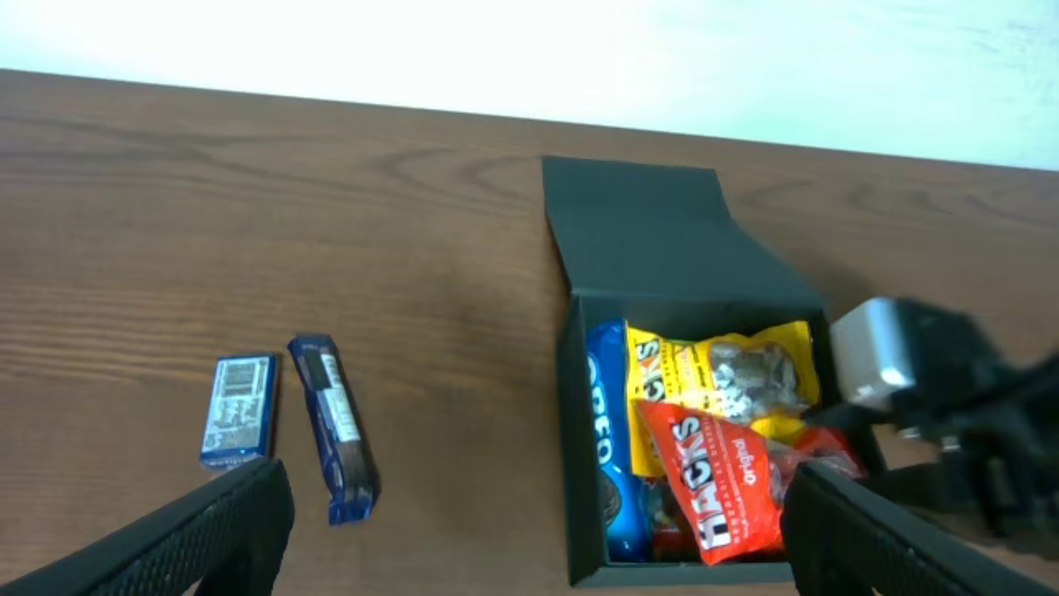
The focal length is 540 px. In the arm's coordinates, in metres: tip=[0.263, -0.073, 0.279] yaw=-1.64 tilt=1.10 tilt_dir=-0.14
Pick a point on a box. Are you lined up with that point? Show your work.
Box: pixel (667, 267)
Spot straight below the gripper: below the picture
Gap right in the picture ≈ 0.144 m
Gap up in the picture ≈ 0.255 m
Picture right, in the arm's axes = (cos(yaw), sin(yaw)) = (cos(-1.64), sin(-1.64)) = (-0.069, -0.998)
Picture up, in the arm's axes = (-sin(yaw), cos(yaw)) = (0.998, -0.069)
Move = gap right × picture right + gap up × picture up = 0.144 × (-0.069, -0.998) + 0.255 × (0.998, -0.069) = (0.245, -0.161) m
New position = tip + move = (0.263, -0.073) + (0.245, -0.161) = (0.508, -0.234) m
Distance to move = √(0.245² + (-0.161)²) = 0.293 m
Lined up (within 0.02 m)? 0.293 ≥ 0.02, so no
